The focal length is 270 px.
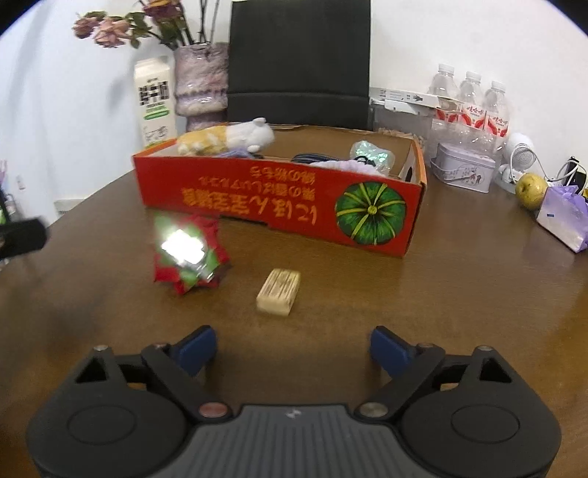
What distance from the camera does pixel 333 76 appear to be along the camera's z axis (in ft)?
1.215

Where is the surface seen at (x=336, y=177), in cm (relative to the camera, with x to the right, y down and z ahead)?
(3.3, -7.0, 20.9)

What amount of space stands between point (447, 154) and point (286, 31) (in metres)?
0.348

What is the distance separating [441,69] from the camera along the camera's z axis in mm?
374

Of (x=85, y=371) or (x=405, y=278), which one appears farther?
(x=405, y=278)

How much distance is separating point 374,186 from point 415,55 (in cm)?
44.8

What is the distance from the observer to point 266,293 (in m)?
0.179

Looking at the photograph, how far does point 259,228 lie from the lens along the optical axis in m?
0.268

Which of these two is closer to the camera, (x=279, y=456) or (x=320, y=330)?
(x=279, y=456)

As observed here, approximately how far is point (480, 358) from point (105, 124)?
0.955 m

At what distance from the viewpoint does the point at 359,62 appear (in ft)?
1.119

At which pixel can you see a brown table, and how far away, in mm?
(459, 294), 195 mm

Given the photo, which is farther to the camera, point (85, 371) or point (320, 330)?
point (320, 330)

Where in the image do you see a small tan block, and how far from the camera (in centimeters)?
(278, 296), 17.7 centimeters

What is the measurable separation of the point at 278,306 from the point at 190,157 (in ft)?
0.590

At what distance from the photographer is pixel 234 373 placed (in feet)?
0.473

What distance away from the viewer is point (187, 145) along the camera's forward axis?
1.011 feet

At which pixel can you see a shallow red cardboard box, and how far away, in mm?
(279, 206), 246 mm

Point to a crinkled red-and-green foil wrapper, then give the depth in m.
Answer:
[187, 254], 0.183 m

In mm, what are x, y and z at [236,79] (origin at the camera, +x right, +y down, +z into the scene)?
(-106, -338, 406)

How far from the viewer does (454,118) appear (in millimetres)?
408

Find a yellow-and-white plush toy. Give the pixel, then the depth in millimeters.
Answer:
(228, 140), 347 millimeters
